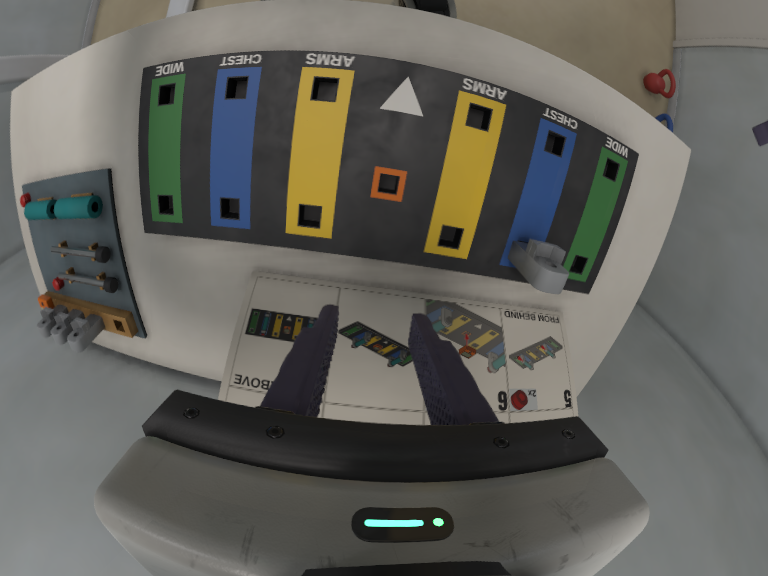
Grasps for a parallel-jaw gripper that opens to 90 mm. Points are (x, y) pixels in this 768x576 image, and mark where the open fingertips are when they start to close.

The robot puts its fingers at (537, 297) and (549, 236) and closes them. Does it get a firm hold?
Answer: Yes

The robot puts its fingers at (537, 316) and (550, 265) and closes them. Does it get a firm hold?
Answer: No

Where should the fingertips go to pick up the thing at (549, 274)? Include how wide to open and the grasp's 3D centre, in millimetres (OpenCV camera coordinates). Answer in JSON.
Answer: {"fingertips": [[528, 288], [555, 238]], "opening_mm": 59, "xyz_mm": [155, -24, 265]}

